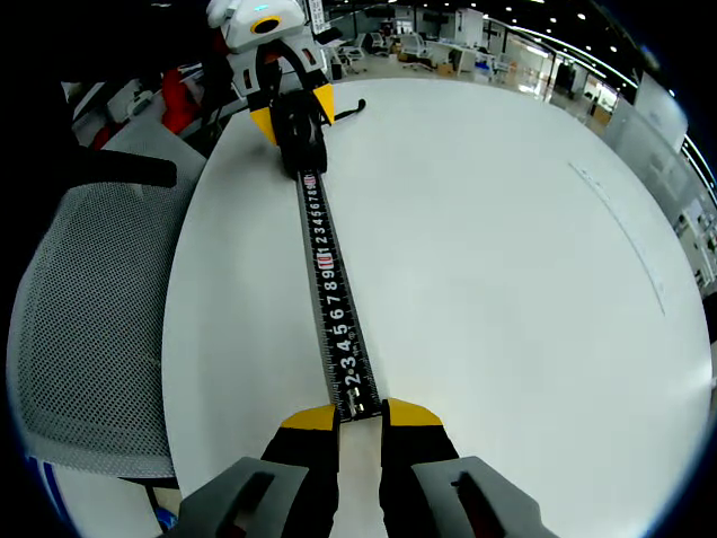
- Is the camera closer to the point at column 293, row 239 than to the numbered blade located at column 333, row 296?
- Nope
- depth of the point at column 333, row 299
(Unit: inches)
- Approx. 5.9 inches
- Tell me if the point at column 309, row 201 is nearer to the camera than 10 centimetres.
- Nope
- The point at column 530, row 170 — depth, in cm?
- Approx. 21.0 centimetres
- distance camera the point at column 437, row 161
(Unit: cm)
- Approx. 21.7 centimetres
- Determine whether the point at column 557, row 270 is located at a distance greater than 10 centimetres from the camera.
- Yep
